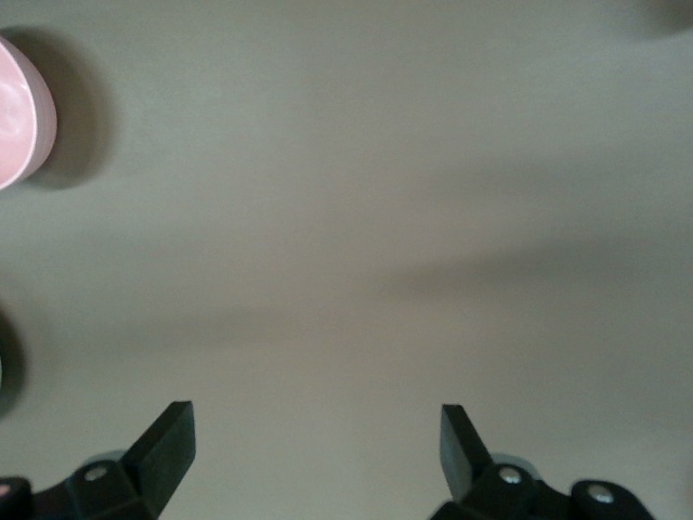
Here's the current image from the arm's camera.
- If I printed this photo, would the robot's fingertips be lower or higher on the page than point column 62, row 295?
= lower
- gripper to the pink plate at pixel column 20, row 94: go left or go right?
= left
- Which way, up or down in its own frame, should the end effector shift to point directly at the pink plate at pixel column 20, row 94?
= up
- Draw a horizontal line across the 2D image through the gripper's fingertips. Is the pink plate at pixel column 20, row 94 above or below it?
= above
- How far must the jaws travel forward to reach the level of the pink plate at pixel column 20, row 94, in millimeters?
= 217
